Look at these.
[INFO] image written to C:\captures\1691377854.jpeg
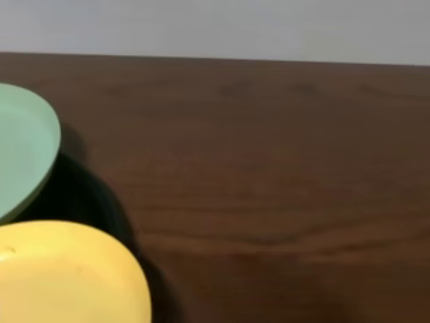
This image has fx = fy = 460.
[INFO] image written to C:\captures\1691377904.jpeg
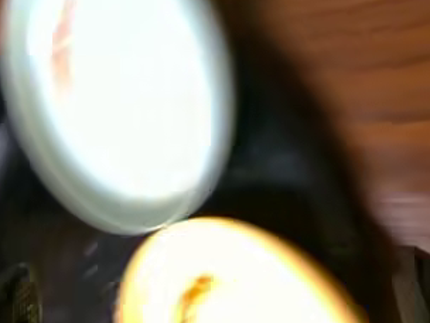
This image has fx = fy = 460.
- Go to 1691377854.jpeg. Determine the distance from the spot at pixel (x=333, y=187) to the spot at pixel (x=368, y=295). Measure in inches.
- Approx. 4.3 in.
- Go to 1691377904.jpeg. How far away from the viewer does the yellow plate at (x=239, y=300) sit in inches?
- Approx. 10.4 in.
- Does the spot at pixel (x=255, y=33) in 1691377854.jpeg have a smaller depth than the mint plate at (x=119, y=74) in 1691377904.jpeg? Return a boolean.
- False
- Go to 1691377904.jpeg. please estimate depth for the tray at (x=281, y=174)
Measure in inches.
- Approx. 9.6 in.
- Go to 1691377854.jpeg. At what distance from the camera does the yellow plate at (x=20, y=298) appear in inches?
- Approx. 10.5 in.
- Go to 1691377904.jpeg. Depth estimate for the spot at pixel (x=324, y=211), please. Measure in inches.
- Approx. 9.2 in.
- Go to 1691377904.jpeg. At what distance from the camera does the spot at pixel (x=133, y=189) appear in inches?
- Approx. 11.7 in.
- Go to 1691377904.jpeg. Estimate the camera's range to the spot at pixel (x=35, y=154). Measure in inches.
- Approx. 12.8 in.
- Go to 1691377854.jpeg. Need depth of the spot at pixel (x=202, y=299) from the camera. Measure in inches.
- Approx. 11.6 in.
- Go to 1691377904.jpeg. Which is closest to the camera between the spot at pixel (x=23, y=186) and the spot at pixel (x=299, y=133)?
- The spot at pixel (x=299, y=133).
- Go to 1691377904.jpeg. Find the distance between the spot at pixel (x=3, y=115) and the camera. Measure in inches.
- Approx. 14.3 in.
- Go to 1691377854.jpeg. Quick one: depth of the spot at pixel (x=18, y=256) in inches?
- Approx. 10.7 in.
